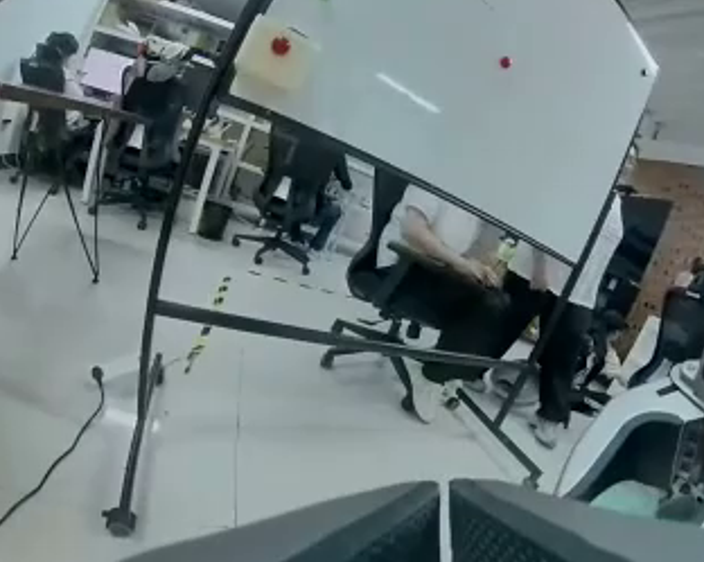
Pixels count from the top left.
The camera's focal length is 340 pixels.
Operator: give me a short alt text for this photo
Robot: tilted view of a whiteboard in an office
Operator: I want to know how far the stand located at (423, 73) is from the camera. Measure in cm.
Robot: 72.7 cm
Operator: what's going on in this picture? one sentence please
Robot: it's a tilted view of a busy office, with a whiteboard on a black wheeled frame in front and people sitting and standing among desks and office chairs behind it.
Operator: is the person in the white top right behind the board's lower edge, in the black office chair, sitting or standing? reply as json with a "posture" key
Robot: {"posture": "sitting"}
